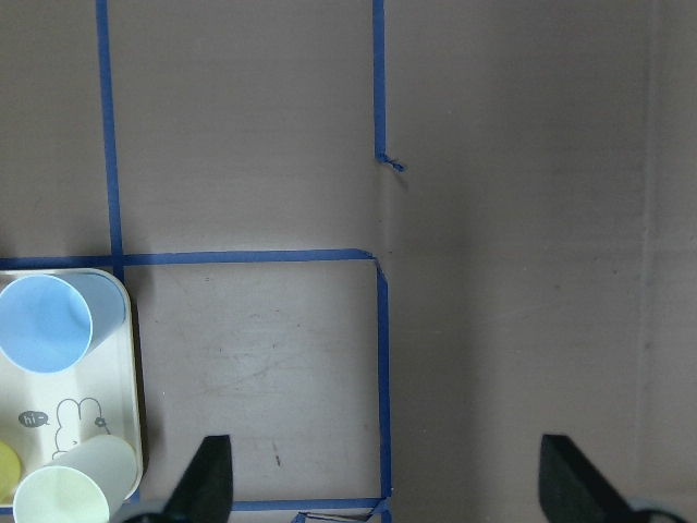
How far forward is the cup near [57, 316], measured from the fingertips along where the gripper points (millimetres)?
Roughly 283mm
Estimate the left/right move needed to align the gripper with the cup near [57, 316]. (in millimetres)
274mm to the left
